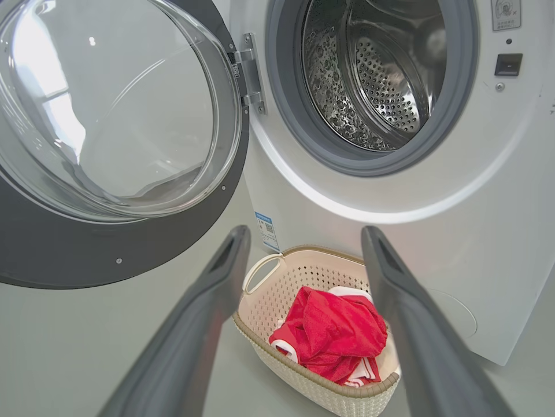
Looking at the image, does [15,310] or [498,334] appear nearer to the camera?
[498,334]

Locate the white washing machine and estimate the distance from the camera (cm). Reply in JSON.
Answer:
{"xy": [444, 190], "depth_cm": 38.3}

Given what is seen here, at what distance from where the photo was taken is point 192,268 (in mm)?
834

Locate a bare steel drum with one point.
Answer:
(381, 63)

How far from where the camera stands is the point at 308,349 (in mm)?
429

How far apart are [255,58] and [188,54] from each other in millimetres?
127

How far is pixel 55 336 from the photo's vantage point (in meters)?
0.69

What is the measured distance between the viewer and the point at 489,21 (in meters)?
0.28

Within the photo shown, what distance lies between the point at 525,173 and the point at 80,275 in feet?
1.76

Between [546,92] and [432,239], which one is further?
[432,239]

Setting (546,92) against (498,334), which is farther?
(498,334)

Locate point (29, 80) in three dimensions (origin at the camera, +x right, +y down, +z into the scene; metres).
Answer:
(-0.250, -0.128, 0.295)

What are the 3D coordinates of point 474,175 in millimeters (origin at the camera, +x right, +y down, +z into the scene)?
(250, -42, 345)

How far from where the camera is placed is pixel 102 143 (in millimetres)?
345

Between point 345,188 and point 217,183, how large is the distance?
220 mm

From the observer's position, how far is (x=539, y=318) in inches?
19.38

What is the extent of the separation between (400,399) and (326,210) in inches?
13.59

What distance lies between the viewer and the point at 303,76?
0.50 meters

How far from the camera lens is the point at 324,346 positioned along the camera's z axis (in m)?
0.44
